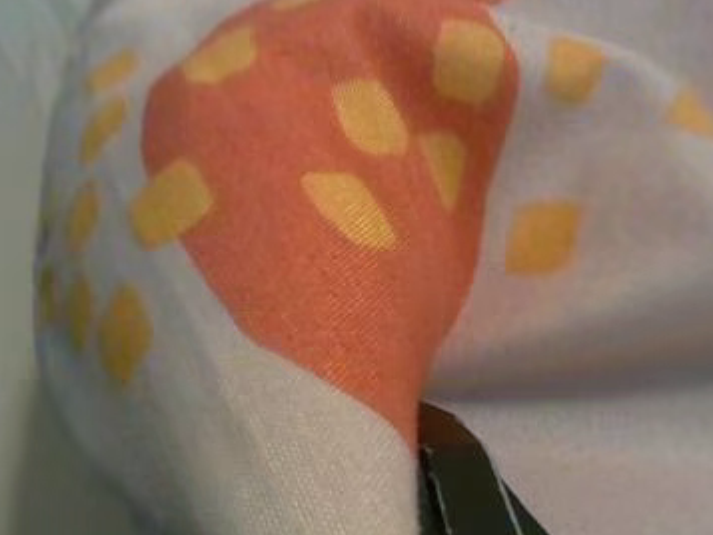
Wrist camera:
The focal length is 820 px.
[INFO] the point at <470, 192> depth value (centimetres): 9.7
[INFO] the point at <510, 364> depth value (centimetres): 10.7
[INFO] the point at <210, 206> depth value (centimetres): 7.3
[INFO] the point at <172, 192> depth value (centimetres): 7.6
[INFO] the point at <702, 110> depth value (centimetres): 10.8
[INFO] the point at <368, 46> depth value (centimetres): 9.2
